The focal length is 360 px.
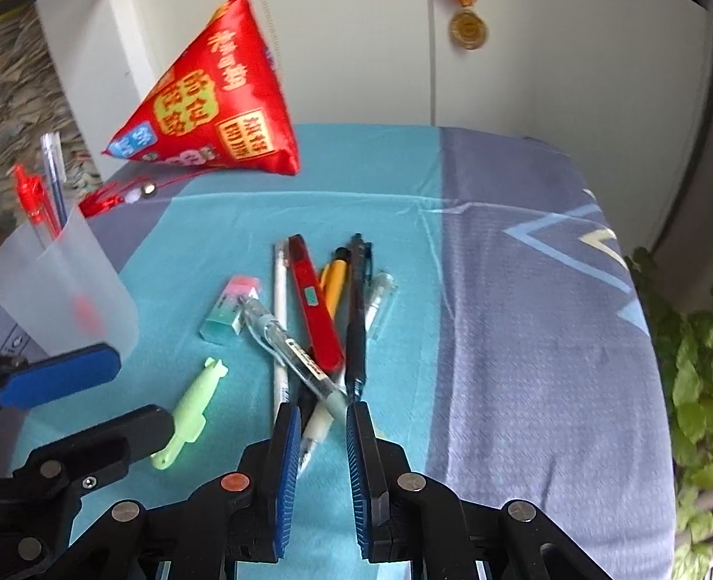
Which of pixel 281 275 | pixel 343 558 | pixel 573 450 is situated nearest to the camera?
pixel 343 558

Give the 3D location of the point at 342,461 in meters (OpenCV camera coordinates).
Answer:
(-0.006, 0.077, 0.151)

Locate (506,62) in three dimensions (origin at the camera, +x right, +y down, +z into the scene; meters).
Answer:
(0.248, -0.368, 0.466)

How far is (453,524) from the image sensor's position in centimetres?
6.0

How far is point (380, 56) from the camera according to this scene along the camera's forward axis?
50.8cm

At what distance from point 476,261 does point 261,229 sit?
0.160 metres

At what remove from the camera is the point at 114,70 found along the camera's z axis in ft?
1.631

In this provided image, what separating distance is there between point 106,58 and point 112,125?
0.535 ft

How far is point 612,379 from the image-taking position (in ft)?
0.546

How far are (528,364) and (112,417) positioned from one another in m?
0.238

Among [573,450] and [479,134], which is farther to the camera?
[479,134]

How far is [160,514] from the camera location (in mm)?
61

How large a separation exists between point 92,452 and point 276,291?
0.497 ft

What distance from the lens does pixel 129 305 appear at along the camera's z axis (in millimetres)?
204

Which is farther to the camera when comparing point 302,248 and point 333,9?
point 333,9

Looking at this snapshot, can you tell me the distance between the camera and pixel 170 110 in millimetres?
276

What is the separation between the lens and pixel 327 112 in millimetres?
601

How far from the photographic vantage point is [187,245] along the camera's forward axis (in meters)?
0.268

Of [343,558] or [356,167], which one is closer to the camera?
[343,558]

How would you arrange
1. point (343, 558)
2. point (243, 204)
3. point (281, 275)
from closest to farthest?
point (343, 558) < point (281, 275) < point (243, 204)

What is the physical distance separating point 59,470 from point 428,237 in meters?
0.245

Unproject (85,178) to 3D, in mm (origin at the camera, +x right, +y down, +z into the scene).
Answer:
(-807, -363, 838)

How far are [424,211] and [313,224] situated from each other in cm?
8.5
